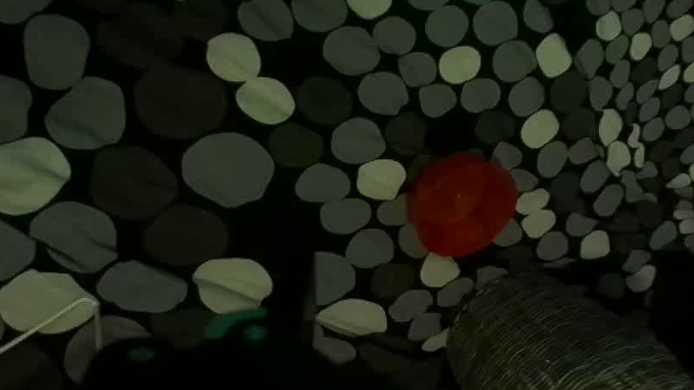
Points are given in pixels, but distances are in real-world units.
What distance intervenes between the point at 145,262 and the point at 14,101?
0.196m

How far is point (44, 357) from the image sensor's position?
25.27 inches

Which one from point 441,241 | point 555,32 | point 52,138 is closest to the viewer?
point 52,138

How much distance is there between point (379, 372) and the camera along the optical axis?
30.97 inches

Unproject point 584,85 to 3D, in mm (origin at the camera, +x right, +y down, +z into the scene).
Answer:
(251, -116, 659)

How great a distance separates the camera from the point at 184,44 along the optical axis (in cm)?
54.8

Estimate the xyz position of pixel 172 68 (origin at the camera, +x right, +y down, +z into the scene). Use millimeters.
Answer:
(-152, -110, 553)

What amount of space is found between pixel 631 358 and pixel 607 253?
175 millimetres

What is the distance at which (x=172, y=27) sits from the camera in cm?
53.9

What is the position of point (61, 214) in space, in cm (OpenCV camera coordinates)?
(-26.5, 1.8, 58.9)

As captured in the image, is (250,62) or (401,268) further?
(401,268)

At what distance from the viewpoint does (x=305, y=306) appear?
0.429ft

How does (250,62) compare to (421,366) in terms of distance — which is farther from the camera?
(421,366)

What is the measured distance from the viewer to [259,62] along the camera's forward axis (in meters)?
0.570

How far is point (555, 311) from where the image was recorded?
740 millimetres

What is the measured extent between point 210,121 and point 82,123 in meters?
0.109

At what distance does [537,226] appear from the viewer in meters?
0.737

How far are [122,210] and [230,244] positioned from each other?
4.34 inches

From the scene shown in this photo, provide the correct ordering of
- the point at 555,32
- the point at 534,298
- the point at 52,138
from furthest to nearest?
the point at 534,298 → the point at 555,32 → the point at 52,138

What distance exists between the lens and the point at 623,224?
2.528 feet

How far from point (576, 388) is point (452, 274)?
18.4 cm

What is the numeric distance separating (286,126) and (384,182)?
12.4 cm

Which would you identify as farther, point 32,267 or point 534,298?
point 534,298
